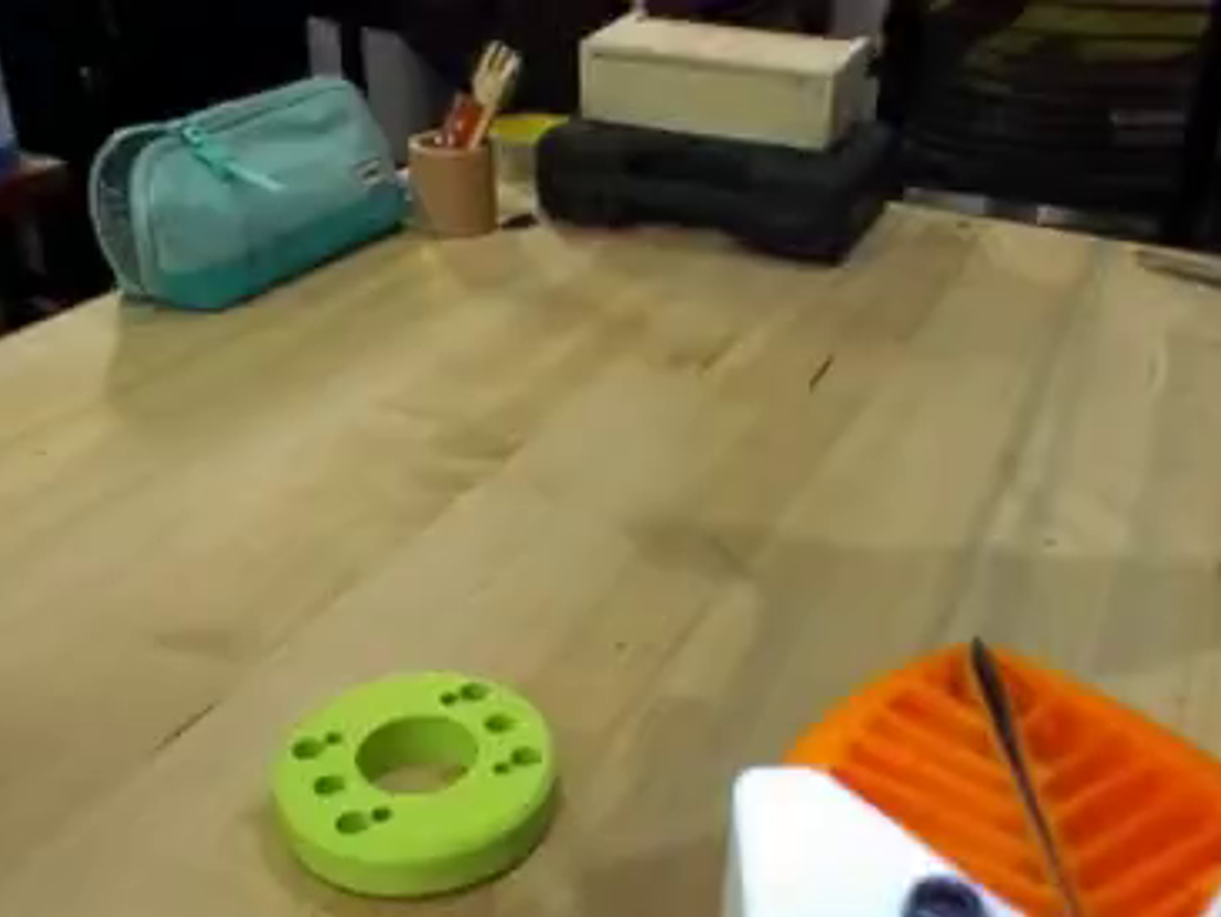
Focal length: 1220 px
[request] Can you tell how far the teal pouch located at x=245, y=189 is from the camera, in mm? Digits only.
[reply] 730
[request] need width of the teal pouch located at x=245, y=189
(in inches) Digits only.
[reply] 4.5
